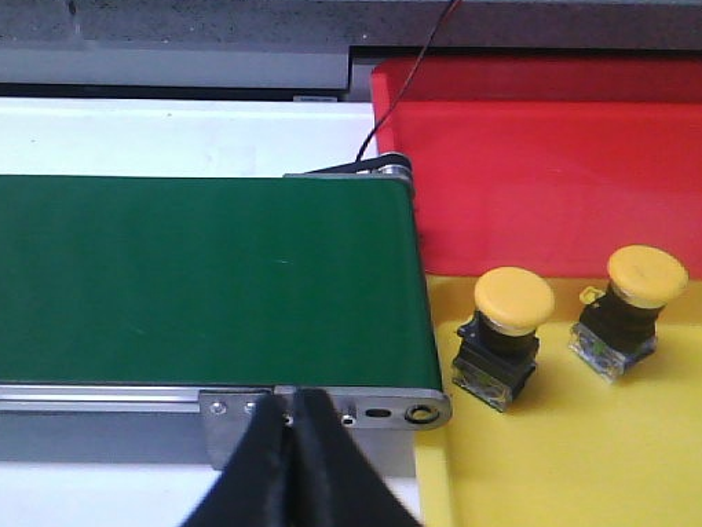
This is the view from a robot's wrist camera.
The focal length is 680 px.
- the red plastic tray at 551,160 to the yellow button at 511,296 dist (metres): 0.243
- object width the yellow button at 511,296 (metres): 0.036
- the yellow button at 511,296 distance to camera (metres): 0.333
